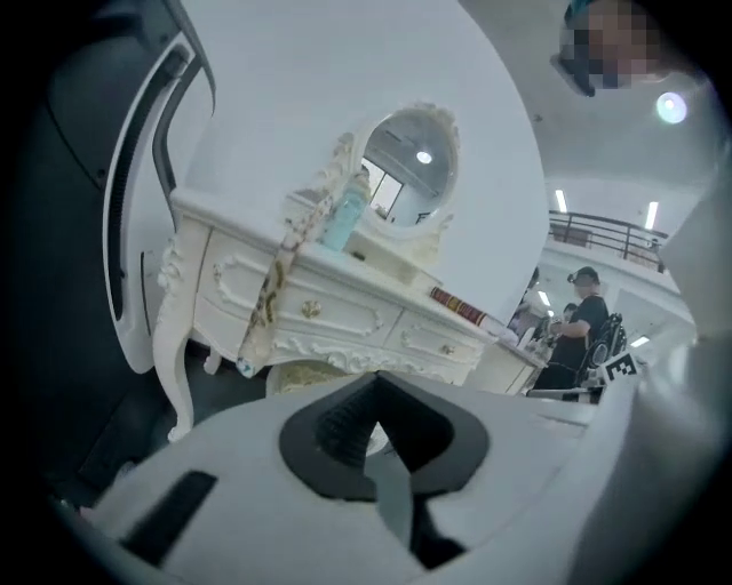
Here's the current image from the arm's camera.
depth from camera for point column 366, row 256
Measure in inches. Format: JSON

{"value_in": 28.7}

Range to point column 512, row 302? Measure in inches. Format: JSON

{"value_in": 55.1}

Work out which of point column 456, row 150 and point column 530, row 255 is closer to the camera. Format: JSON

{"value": "point column 456, row 150"}

